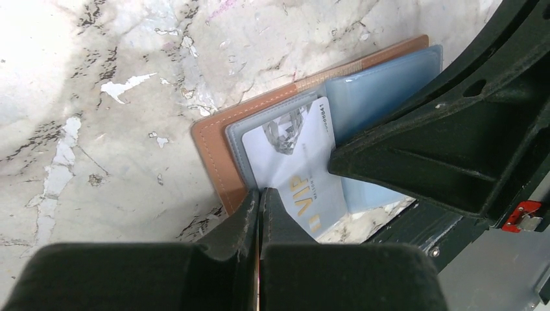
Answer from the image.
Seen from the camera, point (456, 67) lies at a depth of 13.5 cm.
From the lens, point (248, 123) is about 13.7 cm away.
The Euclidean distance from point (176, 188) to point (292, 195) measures 6.4 cm.
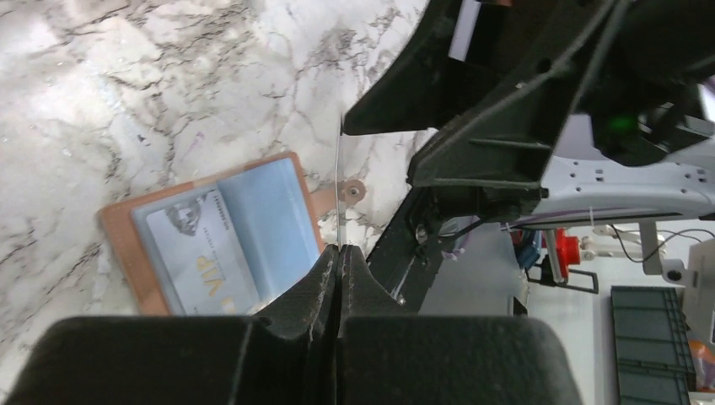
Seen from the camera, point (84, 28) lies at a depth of 20.0 cm.
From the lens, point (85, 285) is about 18.9 cm away.
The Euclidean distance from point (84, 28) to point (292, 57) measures 16.5 cm.
